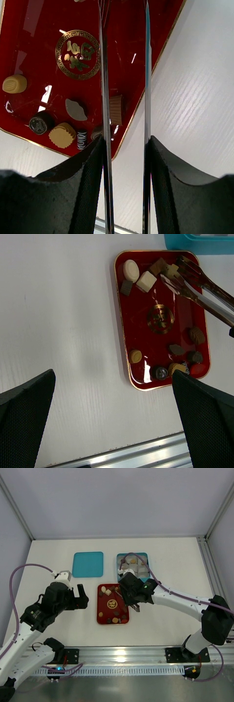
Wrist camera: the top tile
The range from the camera to the tray at (27,53) is 0.230 m.
The 3D distance between the tray at (27,53) and the surface at (215,45) comes to 0.216 m.
The camera depth at the surface at (160,29) is 0.201 m.
The direct distance between the surface at (9,107) and the surface at (141,31) works out to 0.192 m.
From where the picture was taken, the surface at (141,31) is about 0.205 m away.
